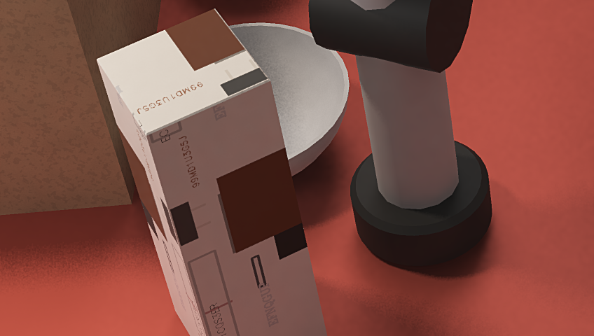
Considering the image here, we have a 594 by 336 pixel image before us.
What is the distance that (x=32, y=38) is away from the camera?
40.22 inches

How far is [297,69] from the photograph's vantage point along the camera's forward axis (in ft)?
3.788

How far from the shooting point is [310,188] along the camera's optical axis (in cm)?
110.3

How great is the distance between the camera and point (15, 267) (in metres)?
1.094

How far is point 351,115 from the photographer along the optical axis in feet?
3.761

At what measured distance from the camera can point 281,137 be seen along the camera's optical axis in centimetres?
89.8

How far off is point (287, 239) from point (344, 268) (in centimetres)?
11.1

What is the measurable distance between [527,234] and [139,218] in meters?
0.248

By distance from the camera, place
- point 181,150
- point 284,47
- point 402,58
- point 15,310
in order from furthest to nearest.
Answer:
point 284,47, point 15,310, point 402,58, point 181,150

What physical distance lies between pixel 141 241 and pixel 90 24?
0.471 ft

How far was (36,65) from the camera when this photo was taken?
103.6cm

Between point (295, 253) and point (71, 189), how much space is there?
214mm

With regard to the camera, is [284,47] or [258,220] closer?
[258,220]

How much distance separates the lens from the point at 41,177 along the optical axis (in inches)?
43.47

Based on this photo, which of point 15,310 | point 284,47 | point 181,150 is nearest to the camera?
point 181,150

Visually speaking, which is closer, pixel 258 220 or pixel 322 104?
pixel 258 220

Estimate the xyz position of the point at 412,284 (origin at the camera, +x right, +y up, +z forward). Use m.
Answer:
(0.069, -0.070, 1.033)

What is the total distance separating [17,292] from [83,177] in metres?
0.085

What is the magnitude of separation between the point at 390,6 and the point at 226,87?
4.15 inches

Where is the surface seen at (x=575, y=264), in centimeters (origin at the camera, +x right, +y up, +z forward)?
(16.5, -5.7, 102.4)

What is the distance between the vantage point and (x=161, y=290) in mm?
1061

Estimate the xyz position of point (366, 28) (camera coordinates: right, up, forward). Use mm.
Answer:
(37, 75, 925)

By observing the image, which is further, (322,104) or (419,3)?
(322,104)
